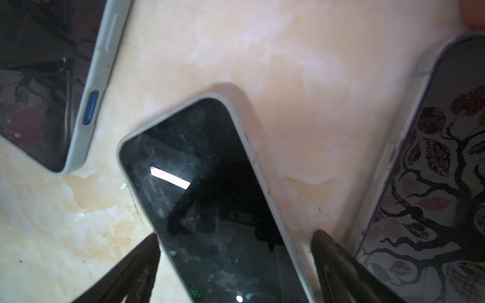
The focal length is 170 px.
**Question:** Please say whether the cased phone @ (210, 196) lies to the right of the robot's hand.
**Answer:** Nope

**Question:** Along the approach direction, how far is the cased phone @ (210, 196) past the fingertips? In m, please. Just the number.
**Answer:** 0.011

